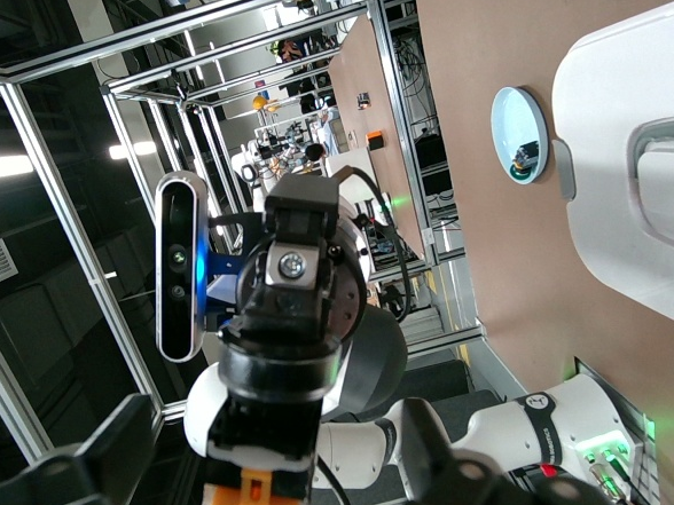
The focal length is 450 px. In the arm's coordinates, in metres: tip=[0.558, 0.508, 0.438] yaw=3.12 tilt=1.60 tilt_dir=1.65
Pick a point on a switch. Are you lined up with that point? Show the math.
Switch: pixel (266, 491)
Where the gripper would land if it went straight down: right of the picture
Offset right in the picture ≈ 0.088 m, after correcting for the viewing angle (in raw pixels, the point is left of the landing spot)
Offset up in the picture ≈ -0.067 m
Picture right, in the arm's axes = (cos(yaw), sin(yaw)) = (cos(3.12), sin(3.12)) = (-1.000, 0.022)
Picture up, in the arm's axes = (-sin(yaw), cos(yaw)) = (-0.022, -1.000)
Move = offset right × picture right + offset up × picture up = 0.088 × (-1.000, 0.022) + (-0.067) × (-0.022, -1.000) = (-0.087, 0.069) m
Goal = tip + move = (0.558, 0.508) + (-0.087, 0.069) = (0.471, 0.577) m
Length of the move = √((-0.087)² + 0.069²) = 0.111 m
Lined up (within 0.02 m)? 0.111 ≥ 0.02, so no
